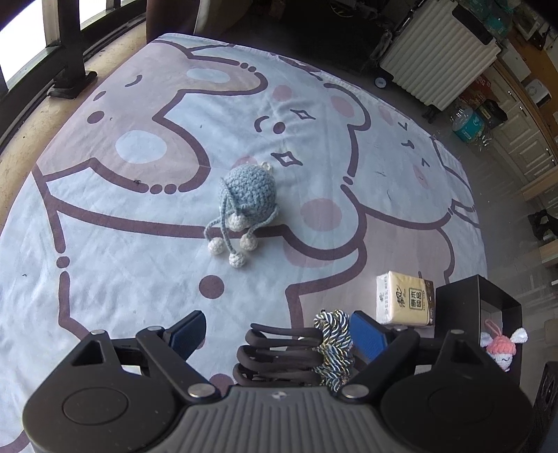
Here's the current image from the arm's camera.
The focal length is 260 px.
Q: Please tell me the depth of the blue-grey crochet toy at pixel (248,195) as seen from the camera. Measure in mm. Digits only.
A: 203
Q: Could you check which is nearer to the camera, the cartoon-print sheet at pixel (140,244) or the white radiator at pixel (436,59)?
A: cartoon-print sheet
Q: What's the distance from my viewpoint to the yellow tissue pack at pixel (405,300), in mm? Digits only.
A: 246
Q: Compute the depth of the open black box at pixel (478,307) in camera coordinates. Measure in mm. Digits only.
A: 227
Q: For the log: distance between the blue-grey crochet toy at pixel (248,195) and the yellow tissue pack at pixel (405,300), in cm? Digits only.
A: 18.8
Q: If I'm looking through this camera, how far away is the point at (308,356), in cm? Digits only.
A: 17.0
